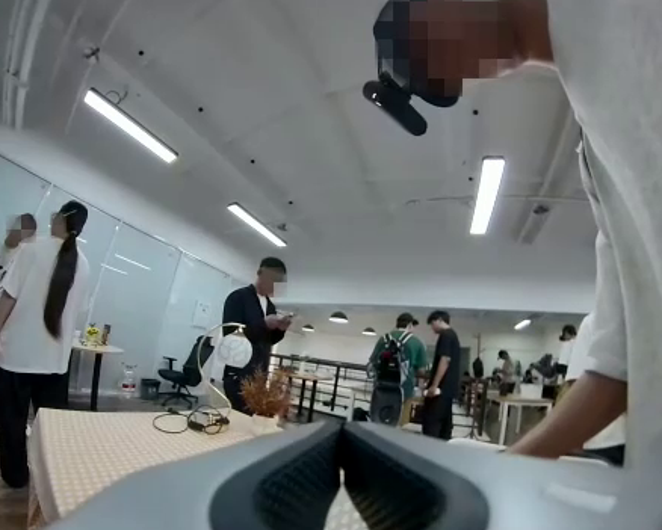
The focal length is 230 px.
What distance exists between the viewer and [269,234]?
11.720ft

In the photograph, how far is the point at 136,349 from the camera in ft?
8.314

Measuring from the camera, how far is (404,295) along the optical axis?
3877 millimetres

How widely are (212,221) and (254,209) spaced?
0.816 m

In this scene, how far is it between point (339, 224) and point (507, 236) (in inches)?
124.45

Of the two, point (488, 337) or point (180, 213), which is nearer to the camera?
point (180, 213)

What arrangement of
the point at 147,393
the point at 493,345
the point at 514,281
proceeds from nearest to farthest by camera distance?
1. the point at 147,393
2. the point at 514,281
3. the point at 493,345

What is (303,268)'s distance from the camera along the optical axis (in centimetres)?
500.5

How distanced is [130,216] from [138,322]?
59.33 inches

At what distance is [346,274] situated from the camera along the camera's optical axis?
14.766 ft

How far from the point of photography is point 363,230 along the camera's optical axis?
183.51 inches

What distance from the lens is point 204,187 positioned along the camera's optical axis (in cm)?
380.2

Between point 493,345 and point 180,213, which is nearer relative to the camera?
point 180,213

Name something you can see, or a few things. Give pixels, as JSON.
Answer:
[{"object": "table", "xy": [102, 452]}]

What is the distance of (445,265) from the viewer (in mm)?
3810

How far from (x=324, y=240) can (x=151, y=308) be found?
138.84 inches

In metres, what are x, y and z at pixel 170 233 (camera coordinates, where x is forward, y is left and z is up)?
(3.245, 2.534, 0.585)

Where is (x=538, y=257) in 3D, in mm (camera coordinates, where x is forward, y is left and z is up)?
(3184, -3583, 284)
